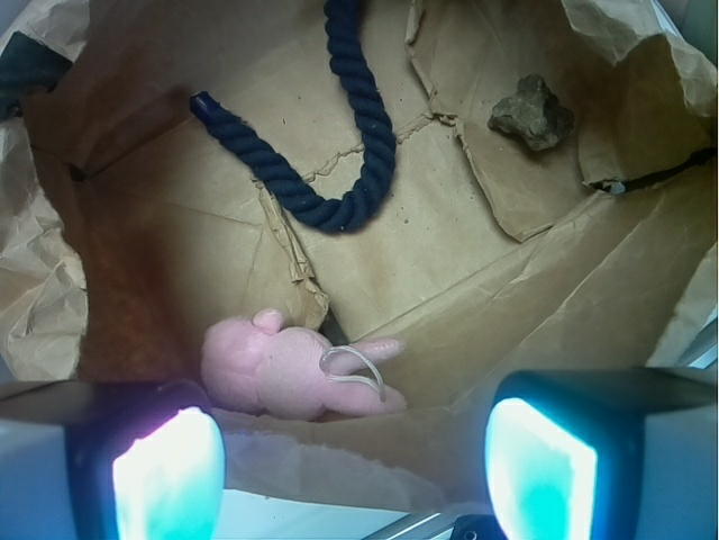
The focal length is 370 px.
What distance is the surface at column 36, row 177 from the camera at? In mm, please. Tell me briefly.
The depth of the surface at column 36, row 177 is 108 mm.
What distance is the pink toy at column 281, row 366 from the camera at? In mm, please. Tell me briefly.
The depth of the pink toy at column 281, row 366 is 146 mm.
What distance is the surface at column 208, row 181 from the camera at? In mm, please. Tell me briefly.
The depth of the surface at column 208, row 181 is 202 mm.
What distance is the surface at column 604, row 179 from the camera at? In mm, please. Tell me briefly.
The depth of the surface at column 604, row 179 is 175 mm.
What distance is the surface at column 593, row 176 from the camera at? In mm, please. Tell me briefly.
The depth of the surface at column 593, row 176 is 181 mm.
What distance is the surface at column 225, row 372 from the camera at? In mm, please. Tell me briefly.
The depth of the surface at column 225, row 372 is 154 mm.
